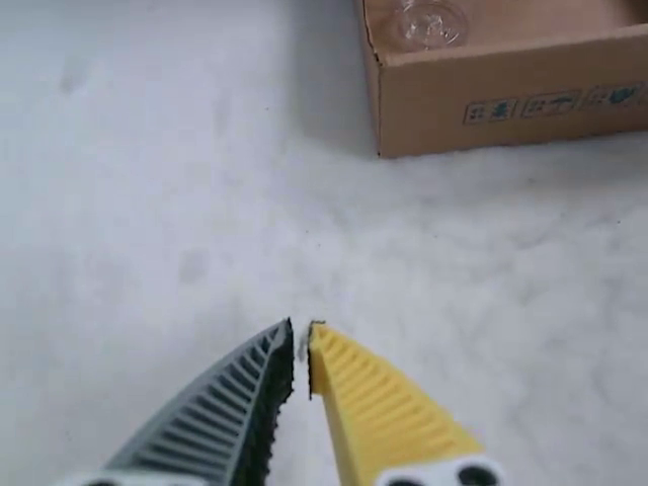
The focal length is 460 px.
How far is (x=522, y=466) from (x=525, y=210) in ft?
0.314

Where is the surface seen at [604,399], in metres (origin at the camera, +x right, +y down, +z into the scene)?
(0.096, 0.053, 0.157)

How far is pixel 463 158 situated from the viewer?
0.197m

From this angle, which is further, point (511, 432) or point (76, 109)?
point (76, 109)

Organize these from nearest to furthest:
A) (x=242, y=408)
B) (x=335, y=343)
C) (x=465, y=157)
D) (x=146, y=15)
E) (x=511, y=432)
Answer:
(x=242, y=408) → (x=335, y=343) → (x=511, y=432) → (x=465, y=157) → (x=146, y=15)

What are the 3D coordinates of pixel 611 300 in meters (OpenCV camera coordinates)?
(0.107, 0.021, 0.171)

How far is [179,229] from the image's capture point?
194 mm

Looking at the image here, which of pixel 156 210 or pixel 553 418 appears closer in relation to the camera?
pixel 553 418

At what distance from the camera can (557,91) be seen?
17.4 cm

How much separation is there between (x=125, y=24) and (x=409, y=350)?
22.2 centimetres

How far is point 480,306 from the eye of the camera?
0.173 m

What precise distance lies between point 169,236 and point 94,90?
0.096 meters

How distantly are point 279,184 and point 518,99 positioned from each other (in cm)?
10.2

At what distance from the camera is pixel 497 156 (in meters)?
0.197

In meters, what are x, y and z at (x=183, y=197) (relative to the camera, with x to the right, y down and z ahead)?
(-0.062, -0.021, 0.201)

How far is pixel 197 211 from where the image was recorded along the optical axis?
19.8cm

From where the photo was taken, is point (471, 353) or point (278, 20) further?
point (278, 20)

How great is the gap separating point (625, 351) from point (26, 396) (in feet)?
0.718

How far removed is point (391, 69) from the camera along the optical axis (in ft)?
0.525

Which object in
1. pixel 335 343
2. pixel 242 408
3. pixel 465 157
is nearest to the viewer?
pixel 242 408

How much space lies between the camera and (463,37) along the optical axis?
21.6 cm

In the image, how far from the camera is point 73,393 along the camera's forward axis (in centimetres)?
17.1

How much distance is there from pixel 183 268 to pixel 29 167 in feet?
0.308
